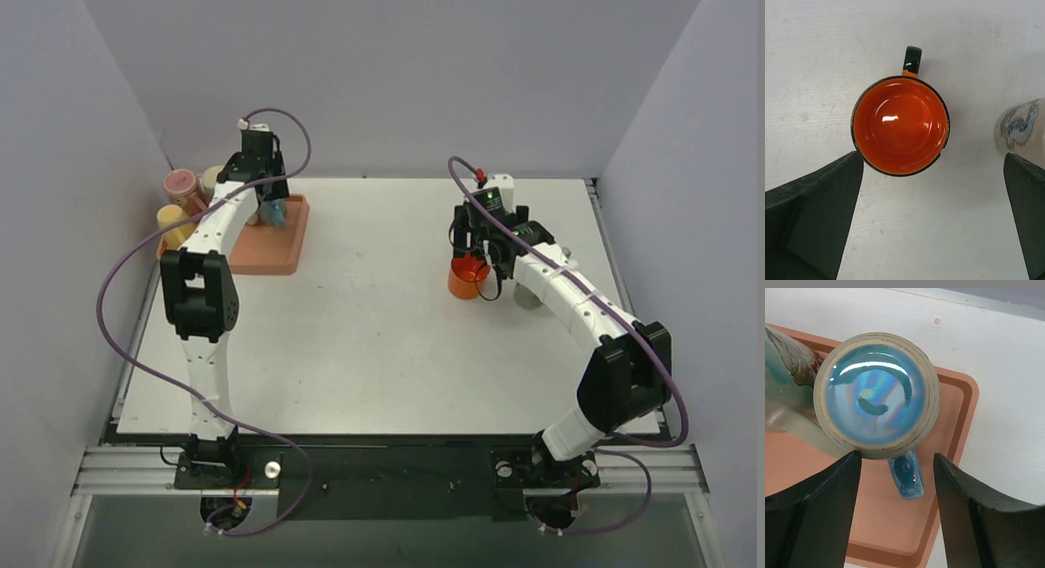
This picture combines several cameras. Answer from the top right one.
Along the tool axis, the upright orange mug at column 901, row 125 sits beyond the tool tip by 115 millimetres.
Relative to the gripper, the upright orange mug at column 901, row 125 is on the left.
